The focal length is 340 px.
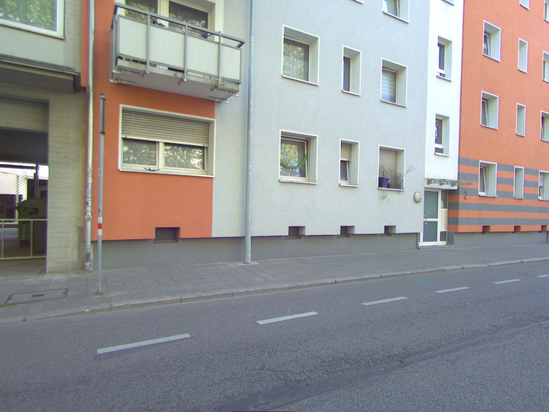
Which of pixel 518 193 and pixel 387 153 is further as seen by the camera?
pixel 518 193

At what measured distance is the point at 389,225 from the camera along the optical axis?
11.7 meters

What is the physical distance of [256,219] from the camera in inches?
347

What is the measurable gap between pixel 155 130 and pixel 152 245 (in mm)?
2564

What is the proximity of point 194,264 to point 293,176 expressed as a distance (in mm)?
3780

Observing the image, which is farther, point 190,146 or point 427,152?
point 427,152

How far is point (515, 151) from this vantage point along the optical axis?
51.2 feet

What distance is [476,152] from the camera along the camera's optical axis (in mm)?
14024

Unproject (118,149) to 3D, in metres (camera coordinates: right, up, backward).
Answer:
(-3.48, 1.20, -7.44)

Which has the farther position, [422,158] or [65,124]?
[422,158]

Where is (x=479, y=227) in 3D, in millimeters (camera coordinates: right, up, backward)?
(8736, -898, -14639)

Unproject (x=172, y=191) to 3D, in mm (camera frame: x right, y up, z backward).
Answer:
(-2358, 317, -7736)

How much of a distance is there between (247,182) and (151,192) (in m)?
2.30

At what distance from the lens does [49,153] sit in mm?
6637

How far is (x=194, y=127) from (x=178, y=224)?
2.31 metres

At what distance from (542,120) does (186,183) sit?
734 inches

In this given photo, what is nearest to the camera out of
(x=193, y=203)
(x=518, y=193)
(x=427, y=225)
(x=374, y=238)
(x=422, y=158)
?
(x=193, y=203)

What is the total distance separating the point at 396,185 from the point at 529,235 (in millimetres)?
10077

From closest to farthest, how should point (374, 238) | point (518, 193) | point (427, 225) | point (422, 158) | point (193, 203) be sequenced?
1. point (193, 203)
2. point (374, 238)
3. point (422, 158)
4. point (427, 225)
5. point (518, 193)

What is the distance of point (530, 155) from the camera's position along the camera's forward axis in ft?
53.6

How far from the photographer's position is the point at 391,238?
11791 millimetres

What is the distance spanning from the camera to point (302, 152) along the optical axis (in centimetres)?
1015

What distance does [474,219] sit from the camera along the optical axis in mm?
13992
